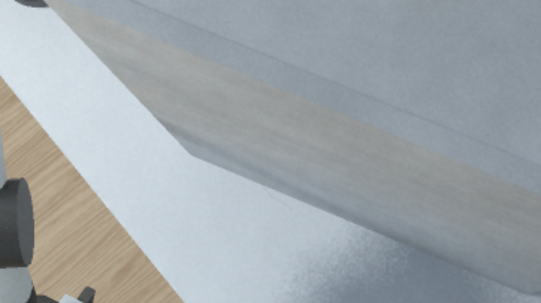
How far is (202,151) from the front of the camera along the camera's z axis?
3.952 ft

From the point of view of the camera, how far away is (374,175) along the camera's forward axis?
0.854 metres

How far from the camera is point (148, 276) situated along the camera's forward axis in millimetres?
1949

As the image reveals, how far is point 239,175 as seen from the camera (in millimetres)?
1293

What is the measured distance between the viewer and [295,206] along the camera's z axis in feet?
4.237
